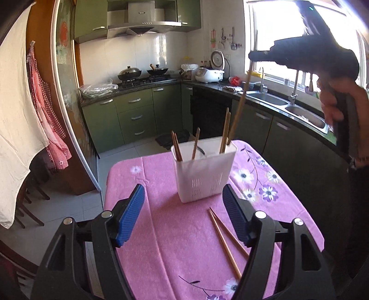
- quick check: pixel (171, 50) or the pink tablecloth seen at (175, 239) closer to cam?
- the pink tablecloth seen at (175, 239)
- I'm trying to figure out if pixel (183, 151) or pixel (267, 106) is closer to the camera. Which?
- pixel (183, 151)
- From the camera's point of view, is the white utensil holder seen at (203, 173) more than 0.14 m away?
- yes
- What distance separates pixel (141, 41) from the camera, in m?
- 1.583 m
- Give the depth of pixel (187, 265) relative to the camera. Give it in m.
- 0.237 m
